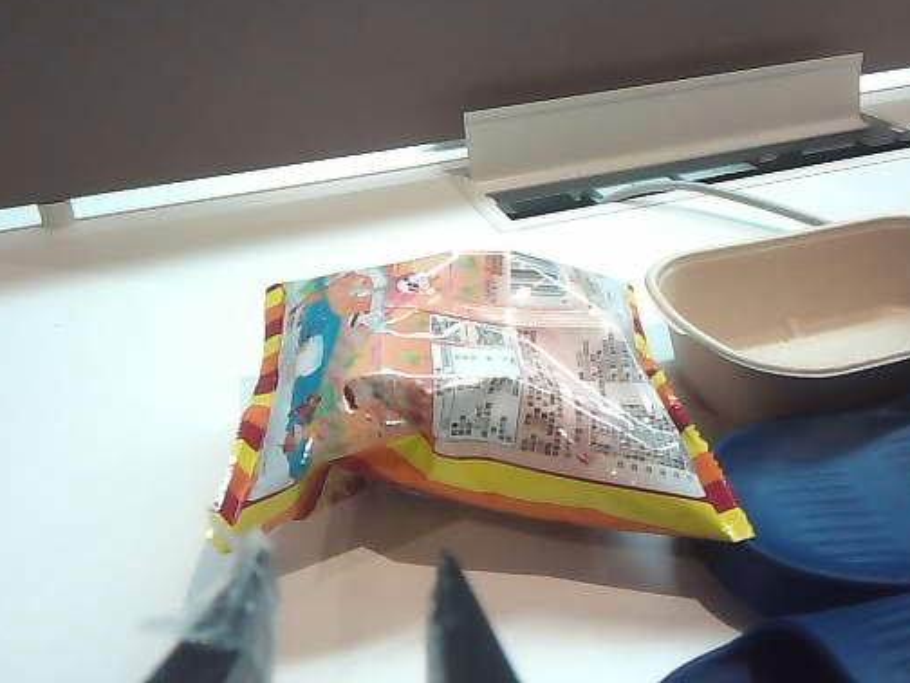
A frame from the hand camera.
Operator: Compute the distance along the gripper's forward axis from the finger tips to the box seen at column 831, row 313. (Unit: cm) No need to be exact. Write numbers in words.
Robot: thirty centimetres
Operator: For the box seen at column 831, row 313, what's the left/right correction for the gripper? (Unit: cm) No need to be exact. Write numbers in words.
Robot: right twenty-two centimetres
